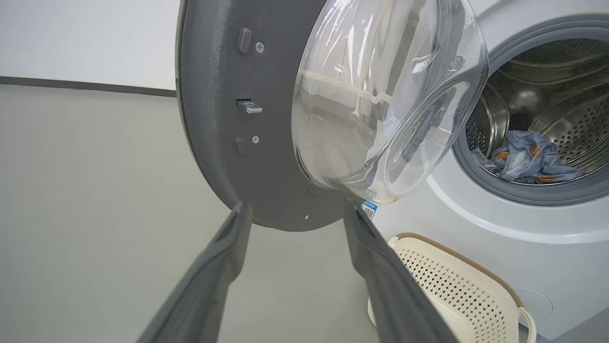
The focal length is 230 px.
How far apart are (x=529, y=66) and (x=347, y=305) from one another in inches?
30.72

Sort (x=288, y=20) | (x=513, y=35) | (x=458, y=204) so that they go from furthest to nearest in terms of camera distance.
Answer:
(x=458, y=204) → (x=513, y=35) → (x=288, y=20)

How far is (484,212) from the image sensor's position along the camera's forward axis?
50.4cm

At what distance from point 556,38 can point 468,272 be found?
48.5 cm

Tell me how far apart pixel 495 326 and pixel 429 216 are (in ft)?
0.85

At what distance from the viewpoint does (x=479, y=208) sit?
19.98 inches

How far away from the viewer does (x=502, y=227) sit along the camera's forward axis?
490 mm

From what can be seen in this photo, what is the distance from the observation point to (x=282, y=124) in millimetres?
210

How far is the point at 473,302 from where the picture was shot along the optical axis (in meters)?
0.52

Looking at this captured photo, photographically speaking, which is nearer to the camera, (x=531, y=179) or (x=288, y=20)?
(x=288, y=20)

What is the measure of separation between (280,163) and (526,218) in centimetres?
54.8

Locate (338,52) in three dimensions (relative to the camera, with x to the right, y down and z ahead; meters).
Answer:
(0.030, -0.097, 0.196)

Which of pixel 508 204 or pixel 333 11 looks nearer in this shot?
pixel 333 11

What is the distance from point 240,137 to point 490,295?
2.095 feet

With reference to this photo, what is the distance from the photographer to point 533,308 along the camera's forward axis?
0.49 metres

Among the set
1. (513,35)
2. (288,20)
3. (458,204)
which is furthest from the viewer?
(458,204)

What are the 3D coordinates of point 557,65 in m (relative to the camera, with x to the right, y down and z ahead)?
(0.652, -0.261, 0.551)

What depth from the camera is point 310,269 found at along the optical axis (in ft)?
1.92

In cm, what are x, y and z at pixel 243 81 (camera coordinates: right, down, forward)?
(-4.4, -6.3, 17.1)

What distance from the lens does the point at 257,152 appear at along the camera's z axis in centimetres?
20.6

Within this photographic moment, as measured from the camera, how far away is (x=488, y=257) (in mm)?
514

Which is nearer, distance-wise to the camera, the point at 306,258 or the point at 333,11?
the point at 333,11

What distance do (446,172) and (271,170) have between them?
18.28 inches
